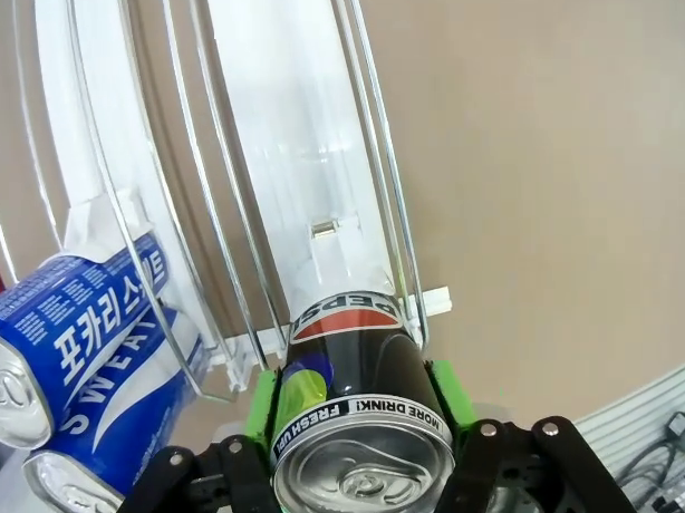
- Which has the larger distance to the camera, the dark can at (356, 359) or the point at (607, 88)? Answer in a sentence.
- For the dark can at (356, 359) versus the point at (607, 88), the deeper object is the point at (607, 88).
- please estimate depth for the point at (457, 453)
Answer in a sentence.
- The z-distance from the camera to the point at (457, 453) is 9.7 centimetres.
- The point at (501, 84) or the point at (537, 453), farther from camera? Answer in a sentence.
- Comparing the point at (537, 453) and the point at (501, 84), the more distant object is the point at (501, 84).
- Give me the range from the camera to the point at (194, 282). Use a full sentence.
- The distance from the camera to the point at (194, 282) comes out to 23.0 centimetres.
- please estimate depth for the point at (474, 182)
Answer in a sentence.
- The estimated depth of the point at (474, 182) from the camera is 23.0 centimetres.
- Is distance camera to the point at (308, 47) smaller than 50 centimetres?
- Yes.
